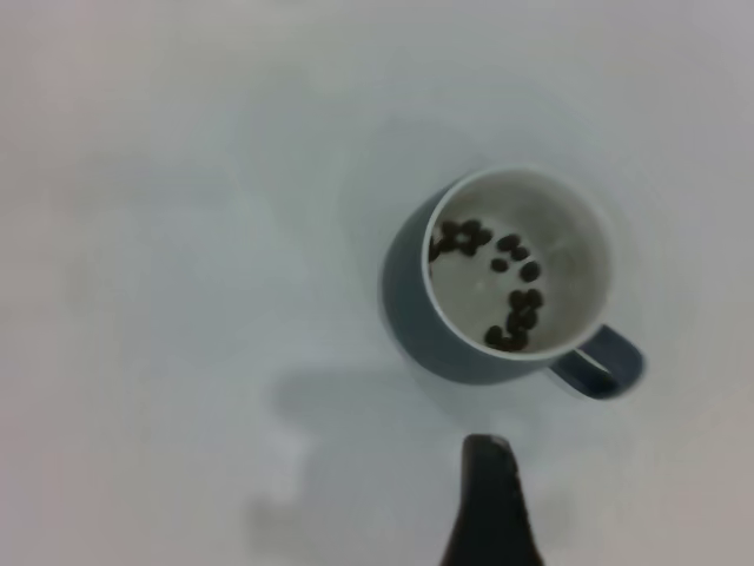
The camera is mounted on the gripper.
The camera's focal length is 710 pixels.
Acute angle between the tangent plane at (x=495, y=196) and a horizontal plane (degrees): 82
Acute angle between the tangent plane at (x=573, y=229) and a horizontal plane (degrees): 69
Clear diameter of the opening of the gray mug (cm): 7.2
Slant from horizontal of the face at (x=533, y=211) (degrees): 78
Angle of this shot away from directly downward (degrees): 9
